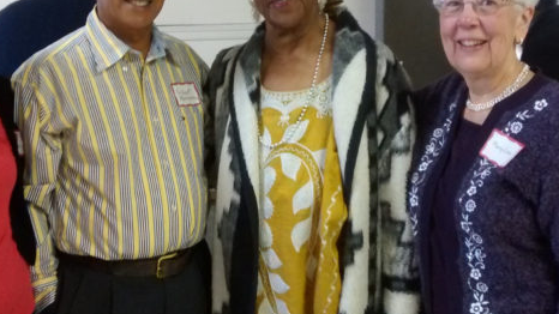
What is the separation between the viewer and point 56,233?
1.60 m

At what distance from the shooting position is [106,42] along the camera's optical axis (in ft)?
5.28

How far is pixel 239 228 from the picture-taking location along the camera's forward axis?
1.71 meters

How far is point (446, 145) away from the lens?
4.68 ft

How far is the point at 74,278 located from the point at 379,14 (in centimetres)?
243

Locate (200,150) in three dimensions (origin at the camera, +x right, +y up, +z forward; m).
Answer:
(-0.21, 0.02, 1.74)

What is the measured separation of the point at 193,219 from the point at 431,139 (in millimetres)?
620

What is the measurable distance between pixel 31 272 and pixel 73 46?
1.84ft

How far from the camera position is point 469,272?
4.40 feet

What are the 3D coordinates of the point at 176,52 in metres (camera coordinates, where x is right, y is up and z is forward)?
(-0.28, 0.29, 1.80)

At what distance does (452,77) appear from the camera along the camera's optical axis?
1.60m

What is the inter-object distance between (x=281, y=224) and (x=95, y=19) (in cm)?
70

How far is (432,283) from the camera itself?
4.79ft

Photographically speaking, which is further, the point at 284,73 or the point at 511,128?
the point at 284,73

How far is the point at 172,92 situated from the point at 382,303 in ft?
2.51

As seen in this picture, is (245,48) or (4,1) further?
(4,1)

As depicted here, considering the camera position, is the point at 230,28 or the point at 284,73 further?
the point at 230,28

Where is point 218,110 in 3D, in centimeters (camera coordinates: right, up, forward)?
(-16, 13, 177)

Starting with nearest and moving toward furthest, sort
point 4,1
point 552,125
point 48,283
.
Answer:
point 552,125
point 48,283
point 4,1

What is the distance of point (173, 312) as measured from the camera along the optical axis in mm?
1655

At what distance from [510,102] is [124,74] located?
91cm

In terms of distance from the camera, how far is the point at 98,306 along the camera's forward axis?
1592 mm

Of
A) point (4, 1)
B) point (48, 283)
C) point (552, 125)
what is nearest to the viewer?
point (552, 125)
